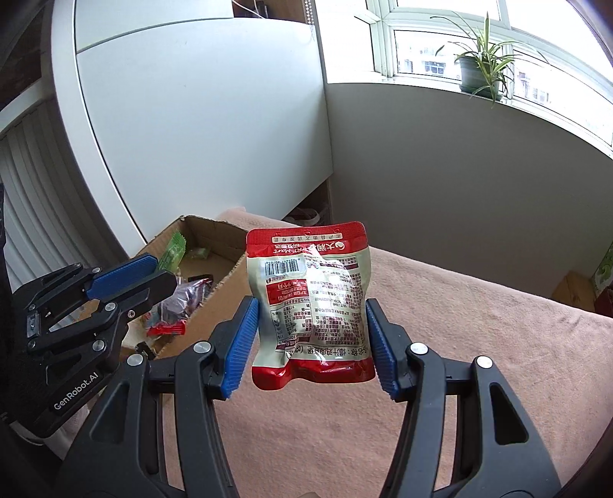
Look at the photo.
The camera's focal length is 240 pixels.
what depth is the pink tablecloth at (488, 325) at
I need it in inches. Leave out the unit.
7.7
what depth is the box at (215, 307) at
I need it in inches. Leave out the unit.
8.6
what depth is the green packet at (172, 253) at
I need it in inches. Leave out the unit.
5.4
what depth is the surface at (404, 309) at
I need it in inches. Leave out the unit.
9.4
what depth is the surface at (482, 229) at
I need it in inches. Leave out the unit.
23.3
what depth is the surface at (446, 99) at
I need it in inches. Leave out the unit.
17.7
